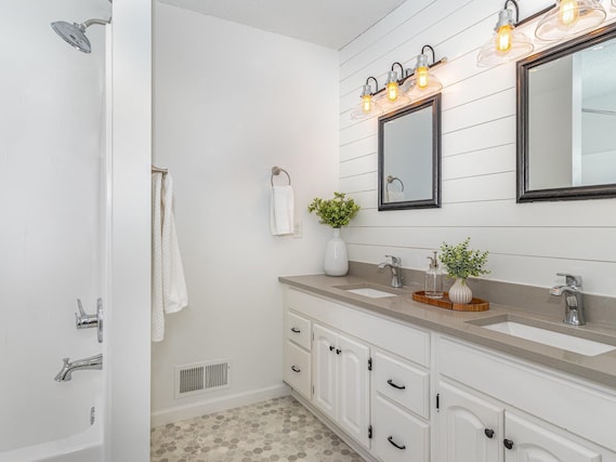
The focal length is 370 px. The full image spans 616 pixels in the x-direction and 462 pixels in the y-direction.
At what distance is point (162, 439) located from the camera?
2111mm

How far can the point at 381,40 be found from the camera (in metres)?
2.51

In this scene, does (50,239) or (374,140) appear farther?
(374,140)

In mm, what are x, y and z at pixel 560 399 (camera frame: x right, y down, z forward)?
(718, 481, 1076)

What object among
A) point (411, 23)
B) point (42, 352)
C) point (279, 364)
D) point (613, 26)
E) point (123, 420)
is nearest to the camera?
point (123, 420)

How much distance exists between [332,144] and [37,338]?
225 centimetres

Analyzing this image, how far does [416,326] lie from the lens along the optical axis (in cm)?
156

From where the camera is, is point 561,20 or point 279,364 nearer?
point 561,20

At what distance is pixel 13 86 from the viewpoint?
177cm

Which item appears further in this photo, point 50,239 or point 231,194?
point 231,194

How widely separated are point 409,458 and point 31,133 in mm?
2320

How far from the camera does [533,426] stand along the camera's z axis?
1143 mm

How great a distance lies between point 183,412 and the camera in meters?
2.34

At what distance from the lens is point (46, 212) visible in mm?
1851

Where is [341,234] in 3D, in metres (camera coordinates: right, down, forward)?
(0.26, 0.03, 2.92)

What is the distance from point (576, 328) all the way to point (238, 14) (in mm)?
2509

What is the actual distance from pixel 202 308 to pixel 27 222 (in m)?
1.09

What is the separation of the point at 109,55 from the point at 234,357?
1993mm

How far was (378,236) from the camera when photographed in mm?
2556

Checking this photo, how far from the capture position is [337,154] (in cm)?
293

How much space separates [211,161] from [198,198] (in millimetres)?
263

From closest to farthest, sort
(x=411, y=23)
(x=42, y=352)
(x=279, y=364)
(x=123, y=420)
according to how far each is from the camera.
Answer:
1. (x=123, y=420)
2. (x=42, y=352)
3. (x=411, y=23)
4. (x=279, y=364)

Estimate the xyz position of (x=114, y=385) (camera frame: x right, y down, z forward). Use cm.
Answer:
(-58, 46, 109)
